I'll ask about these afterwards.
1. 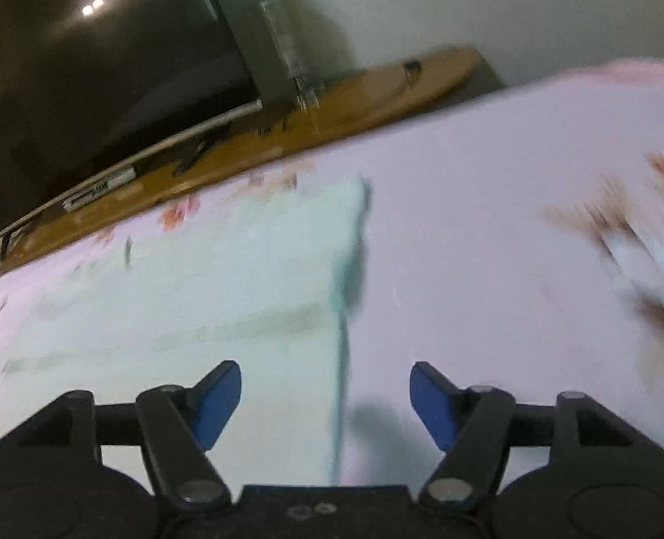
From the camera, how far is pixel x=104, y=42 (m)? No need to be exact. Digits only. 0.77
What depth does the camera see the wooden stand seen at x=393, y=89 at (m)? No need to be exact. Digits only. 0.84
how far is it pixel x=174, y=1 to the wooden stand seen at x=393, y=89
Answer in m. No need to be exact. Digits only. 0.51
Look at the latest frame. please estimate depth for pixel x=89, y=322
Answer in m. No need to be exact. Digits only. 0.36
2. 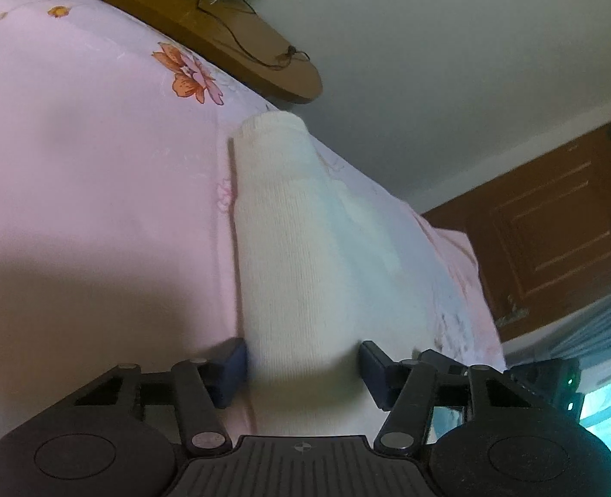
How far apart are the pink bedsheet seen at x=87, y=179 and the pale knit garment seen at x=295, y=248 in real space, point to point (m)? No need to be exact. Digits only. 0.10
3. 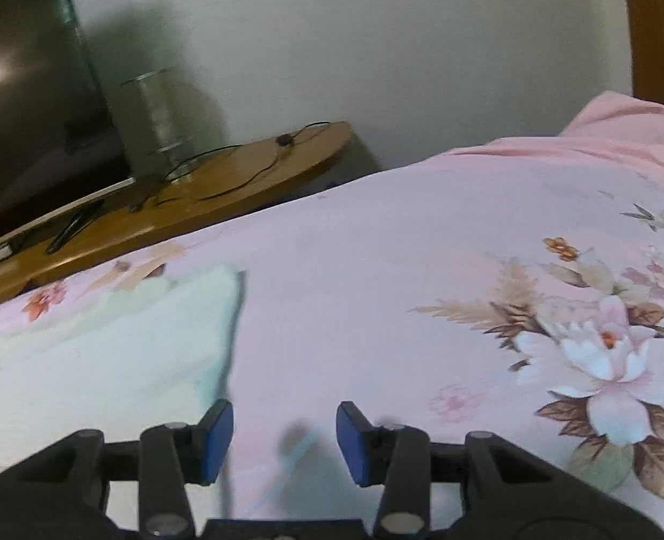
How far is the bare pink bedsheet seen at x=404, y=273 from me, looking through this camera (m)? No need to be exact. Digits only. 0.29
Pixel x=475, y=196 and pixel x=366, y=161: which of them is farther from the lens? pixel x=366, y=161
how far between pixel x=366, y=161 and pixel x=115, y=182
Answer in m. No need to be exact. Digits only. 0.67
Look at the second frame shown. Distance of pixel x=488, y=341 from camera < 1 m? yes
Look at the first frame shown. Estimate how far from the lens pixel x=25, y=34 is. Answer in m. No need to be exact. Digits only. 0.73
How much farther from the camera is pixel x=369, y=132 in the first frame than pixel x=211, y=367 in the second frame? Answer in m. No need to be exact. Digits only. 0.63
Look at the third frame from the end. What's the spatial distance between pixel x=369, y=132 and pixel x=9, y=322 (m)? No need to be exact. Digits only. 0.66
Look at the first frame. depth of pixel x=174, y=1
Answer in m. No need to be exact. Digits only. 0.72
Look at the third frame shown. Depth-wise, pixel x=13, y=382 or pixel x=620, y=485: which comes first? pixel x=620, y=485
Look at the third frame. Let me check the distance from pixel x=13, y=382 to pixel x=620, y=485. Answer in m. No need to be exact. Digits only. 0.42
